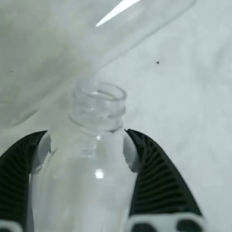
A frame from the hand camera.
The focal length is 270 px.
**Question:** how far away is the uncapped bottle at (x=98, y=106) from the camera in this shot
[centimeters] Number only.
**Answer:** 13.6

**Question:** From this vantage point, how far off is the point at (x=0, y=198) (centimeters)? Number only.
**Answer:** 8.6

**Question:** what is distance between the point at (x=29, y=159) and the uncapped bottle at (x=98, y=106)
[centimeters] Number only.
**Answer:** 4.4

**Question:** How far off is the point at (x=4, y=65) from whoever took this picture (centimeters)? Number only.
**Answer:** 12.4

